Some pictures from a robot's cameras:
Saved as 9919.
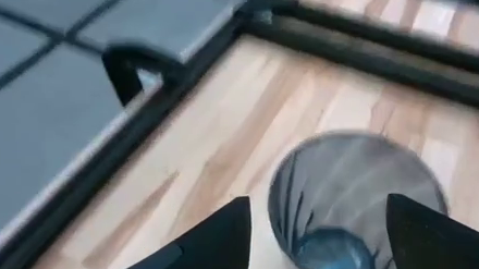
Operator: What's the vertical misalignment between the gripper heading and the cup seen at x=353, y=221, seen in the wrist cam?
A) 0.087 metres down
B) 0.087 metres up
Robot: A
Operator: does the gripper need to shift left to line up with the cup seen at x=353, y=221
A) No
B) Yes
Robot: A
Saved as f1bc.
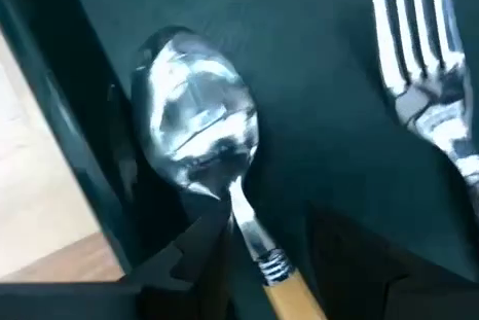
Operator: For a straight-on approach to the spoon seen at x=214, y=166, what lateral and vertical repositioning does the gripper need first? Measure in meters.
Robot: 0.018 metres to the left / 0.014 metres up
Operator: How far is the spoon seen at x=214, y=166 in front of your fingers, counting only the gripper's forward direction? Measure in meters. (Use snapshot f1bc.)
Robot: 0.009 metres
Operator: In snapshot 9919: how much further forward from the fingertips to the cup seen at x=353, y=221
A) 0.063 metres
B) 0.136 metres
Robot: B
